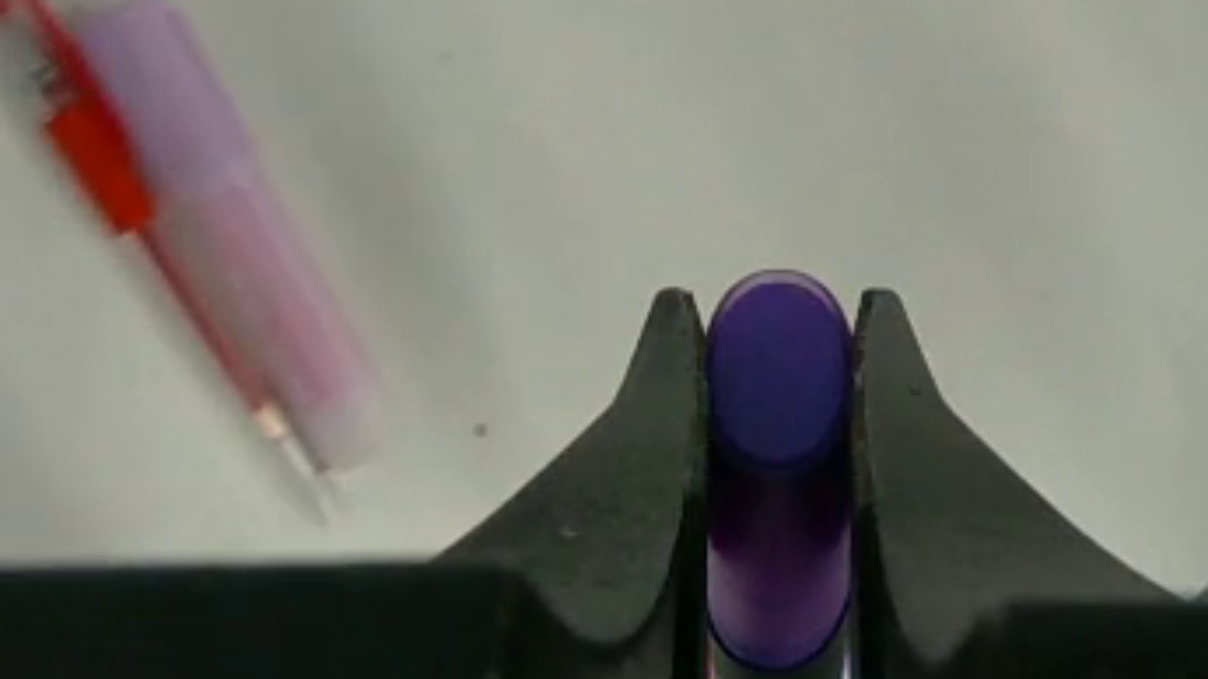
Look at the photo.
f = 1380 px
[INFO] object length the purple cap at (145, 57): 4 cm.
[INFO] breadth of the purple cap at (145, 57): 2 cm.
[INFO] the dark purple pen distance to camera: 13 cm.
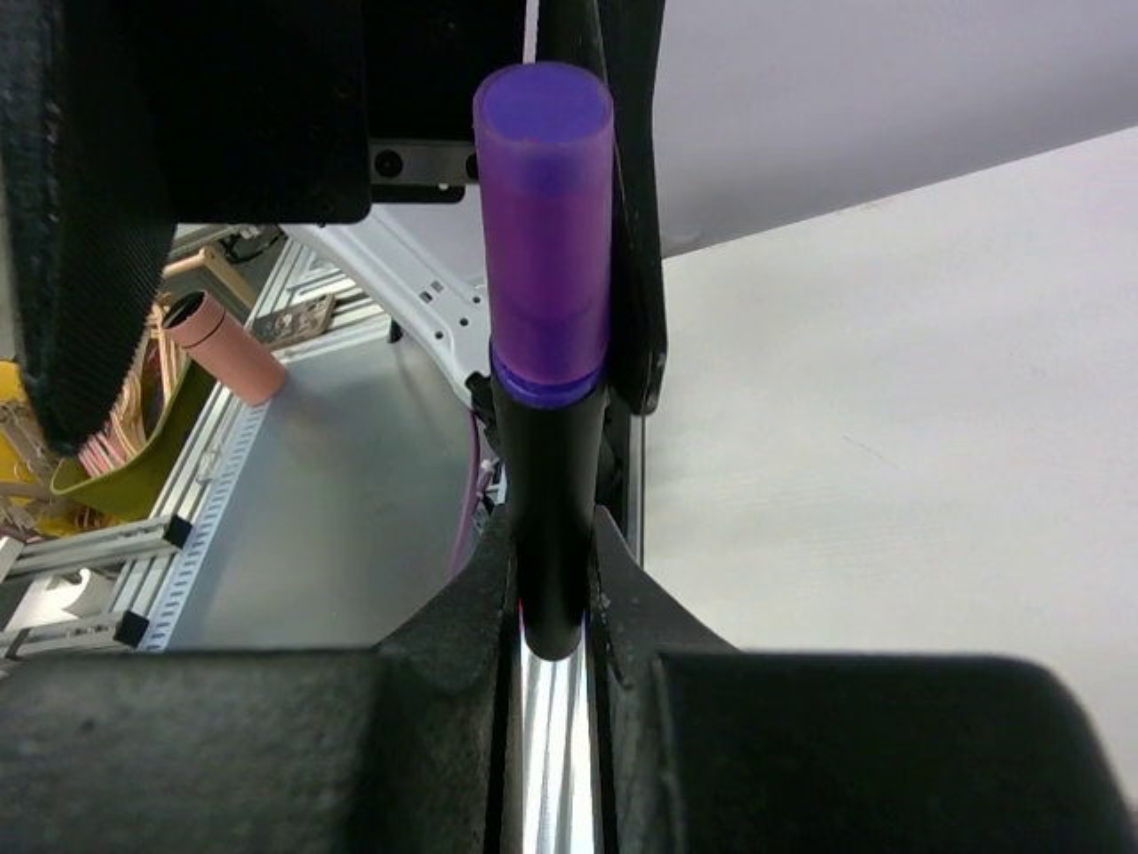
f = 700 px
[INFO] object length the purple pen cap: 4 cm.
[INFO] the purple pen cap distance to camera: 7 cm.
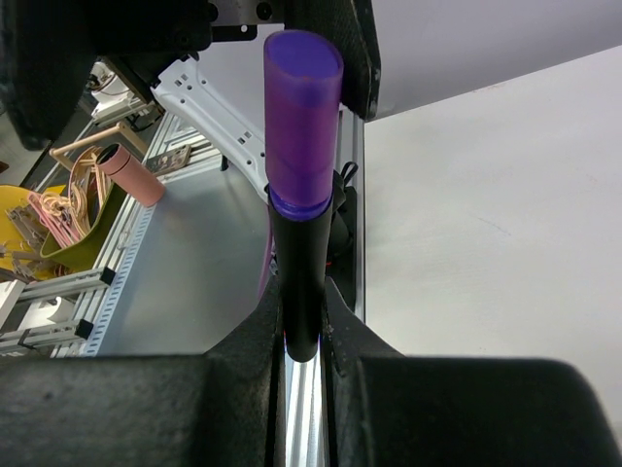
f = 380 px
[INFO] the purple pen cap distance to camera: 7 cm.
